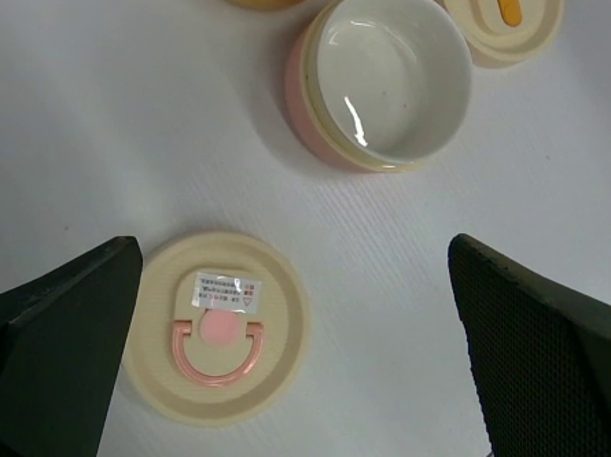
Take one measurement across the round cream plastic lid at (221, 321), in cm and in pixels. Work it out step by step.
Actual size ≈ 11.3 cm
Edge pixels: (197, 424), (242, 234)
Size in pixels = √((242 − 197)² + (424 − 234)²) = 195 px
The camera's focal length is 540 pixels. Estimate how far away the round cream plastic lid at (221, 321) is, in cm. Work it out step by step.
Depth = focal length × actual size ÷ size in pixels = 540 × 11.3 ÷ 195 = 31.3 cm
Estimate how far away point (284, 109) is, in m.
0.355
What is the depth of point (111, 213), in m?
0.316
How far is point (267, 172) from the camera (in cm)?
34.9
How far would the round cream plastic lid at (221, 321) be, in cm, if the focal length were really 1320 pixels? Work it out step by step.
Depth = focal length × actual size ÷ size in pixels = 1320 × 11.3 ÷ 195 = 76.5 cm
